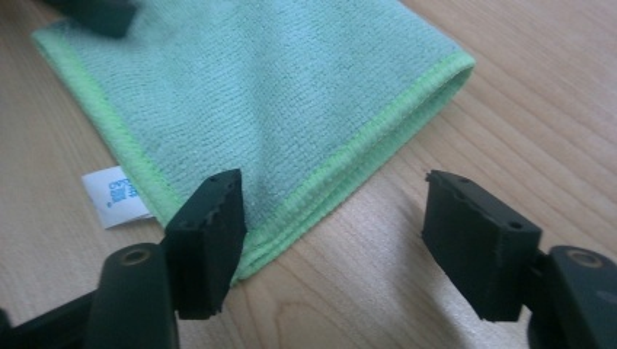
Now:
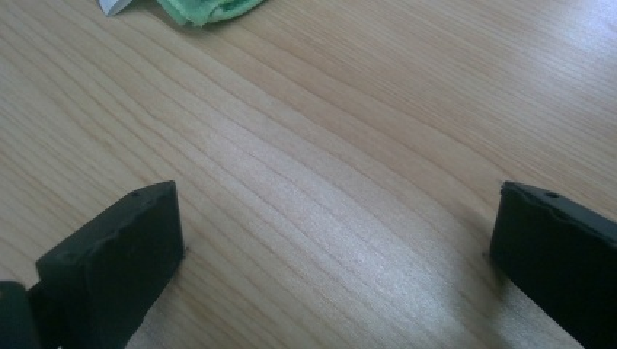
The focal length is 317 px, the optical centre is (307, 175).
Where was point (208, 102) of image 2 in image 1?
[511, 174]
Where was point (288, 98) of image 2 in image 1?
[599, 185]
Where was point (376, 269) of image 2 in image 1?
out of view
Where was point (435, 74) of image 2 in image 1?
out of view
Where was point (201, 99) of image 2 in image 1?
[502, 169]
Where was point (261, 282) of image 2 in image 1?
out of view
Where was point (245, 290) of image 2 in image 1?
out of view
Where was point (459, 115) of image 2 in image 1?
out of view
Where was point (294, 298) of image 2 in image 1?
out of view
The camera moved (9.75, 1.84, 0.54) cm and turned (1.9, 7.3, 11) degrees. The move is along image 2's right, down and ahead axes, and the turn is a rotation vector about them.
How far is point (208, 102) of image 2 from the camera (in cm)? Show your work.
In image 1: (511, 174)
Lens distortion: small
Corrected for the turn = (511, 174) rotated by (-1.9, -7.3, -11) degrees = (455, 152)
Disparity in x = 455 - 208 = 247 px
Pixels from centre = 455 - 307 = 148 px
Depth = (focal length * move right - pixels from centre * move ahead) / disparity = (317 * 9.75 - 148 * 0.54) / 247 = (3090.75 - 79.92) / 247 = 3010.83 / 247 = 12.2 cm
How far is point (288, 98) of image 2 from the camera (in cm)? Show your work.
In image 1: (599, 185)
Lens distortion: small
Corrected for the turn = (599, 185) rotated by (-1.9, -7.3, -11) degrees = (530, 147)
Disparity in x = 530 - 288 = 242 px
Pixels from centre = 530 - 307 = 223 px
Depth = (focal length * move right - pixels from centre * move ahead) / disparity = (317 * 9.75 - 223 * 0.54) / 242 = (3090.75 - 120.42) / 242 = 2970.33 / 242 = 12.3 cm
